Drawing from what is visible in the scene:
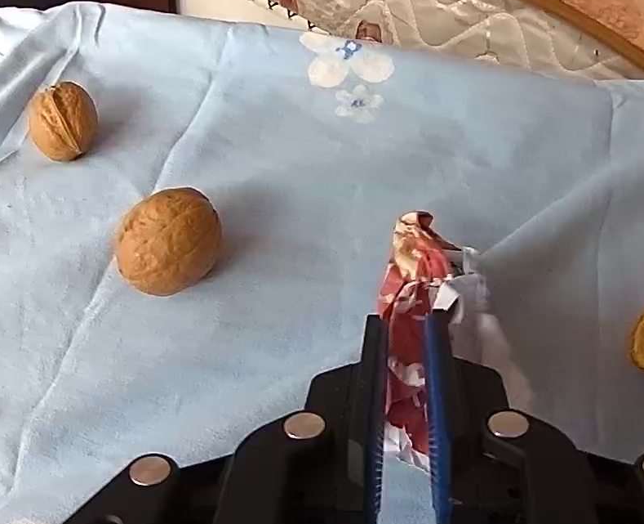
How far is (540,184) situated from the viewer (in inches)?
8.35

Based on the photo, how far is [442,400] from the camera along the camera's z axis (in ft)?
0.296

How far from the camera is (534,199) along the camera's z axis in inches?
8.15

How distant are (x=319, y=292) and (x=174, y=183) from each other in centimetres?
7.7

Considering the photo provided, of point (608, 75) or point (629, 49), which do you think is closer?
point (629, 49)

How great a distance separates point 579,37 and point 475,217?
0.303 m

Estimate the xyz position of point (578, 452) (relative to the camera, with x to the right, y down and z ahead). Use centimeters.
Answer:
(3.9, 3.2, 6.9)

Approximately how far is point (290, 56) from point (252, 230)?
0.097 m

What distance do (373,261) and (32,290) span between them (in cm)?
13.2

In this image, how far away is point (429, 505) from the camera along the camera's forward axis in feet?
0.458

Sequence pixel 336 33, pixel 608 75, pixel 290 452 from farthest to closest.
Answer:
pixel 336 33
pixel 608 75
pixel 290 452

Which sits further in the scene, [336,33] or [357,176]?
[336,33]

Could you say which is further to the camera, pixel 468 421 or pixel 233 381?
pixel 233 381

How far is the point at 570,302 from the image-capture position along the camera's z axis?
18.0 cm

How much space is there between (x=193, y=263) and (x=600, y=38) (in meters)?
0.389

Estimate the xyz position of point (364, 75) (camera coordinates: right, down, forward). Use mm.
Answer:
(19, -90, 232)

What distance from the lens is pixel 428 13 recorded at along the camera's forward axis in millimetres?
478

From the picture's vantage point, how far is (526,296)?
17.8cm

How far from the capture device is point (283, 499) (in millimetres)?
67

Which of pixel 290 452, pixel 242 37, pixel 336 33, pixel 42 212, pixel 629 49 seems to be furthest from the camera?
pixel 336 33

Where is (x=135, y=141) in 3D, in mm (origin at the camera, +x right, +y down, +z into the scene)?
(-85, -51, 212)

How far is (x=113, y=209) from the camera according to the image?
0.192 m

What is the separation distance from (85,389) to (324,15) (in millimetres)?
562
